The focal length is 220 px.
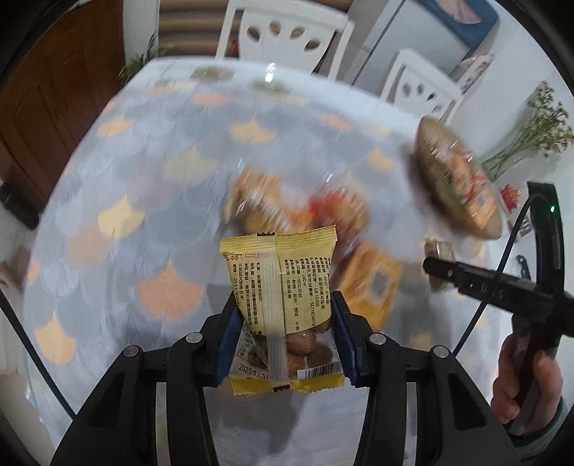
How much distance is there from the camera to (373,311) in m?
0.165

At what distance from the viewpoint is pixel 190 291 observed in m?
0.164

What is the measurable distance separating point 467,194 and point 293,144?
297 millimetres

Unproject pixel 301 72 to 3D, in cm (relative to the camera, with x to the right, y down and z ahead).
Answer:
(4.0, -38.0, 39.2)

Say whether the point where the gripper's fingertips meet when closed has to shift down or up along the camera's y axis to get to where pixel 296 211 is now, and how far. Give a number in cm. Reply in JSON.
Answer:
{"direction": "up", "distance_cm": 5.9}

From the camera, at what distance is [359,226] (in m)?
0.195

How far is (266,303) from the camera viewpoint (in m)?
0.099

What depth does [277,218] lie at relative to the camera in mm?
170

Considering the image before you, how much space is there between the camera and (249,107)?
265 millimetres

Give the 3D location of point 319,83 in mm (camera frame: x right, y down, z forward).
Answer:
(77, -338, 385)

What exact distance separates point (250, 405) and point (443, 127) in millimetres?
539

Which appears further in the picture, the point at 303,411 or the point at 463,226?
the point at 463,226

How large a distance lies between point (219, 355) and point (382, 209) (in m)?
0.254

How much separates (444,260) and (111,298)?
0.971 ft

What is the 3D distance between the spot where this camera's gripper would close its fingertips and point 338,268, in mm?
73

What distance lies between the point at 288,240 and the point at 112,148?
245 mm

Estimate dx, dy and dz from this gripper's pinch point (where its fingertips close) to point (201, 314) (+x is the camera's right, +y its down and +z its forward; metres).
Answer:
(-0.065, 0.024, 0.029)

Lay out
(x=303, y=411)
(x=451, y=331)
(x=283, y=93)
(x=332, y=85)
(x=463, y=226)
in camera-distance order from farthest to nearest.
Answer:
(x=332, y=85) > (x=283, y=93) > (x=463, y=226) > (x=451, y=331) > (x=303, y=411)

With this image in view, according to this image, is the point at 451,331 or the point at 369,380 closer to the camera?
the point at 369,380

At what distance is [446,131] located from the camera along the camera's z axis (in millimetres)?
318

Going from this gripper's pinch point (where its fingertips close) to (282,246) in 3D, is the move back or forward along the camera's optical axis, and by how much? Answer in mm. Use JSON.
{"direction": "back", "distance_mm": 20}

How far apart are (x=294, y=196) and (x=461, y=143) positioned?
1.419 ft

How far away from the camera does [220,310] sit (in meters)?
0.165

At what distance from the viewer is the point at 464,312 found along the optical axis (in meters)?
0.241

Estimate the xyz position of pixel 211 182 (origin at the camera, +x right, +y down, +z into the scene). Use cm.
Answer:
(-7.2, -5.7, 20.6)

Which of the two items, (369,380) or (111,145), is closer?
(369,380)

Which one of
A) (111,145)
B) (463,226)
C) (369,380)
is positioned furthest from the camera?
(463,226)
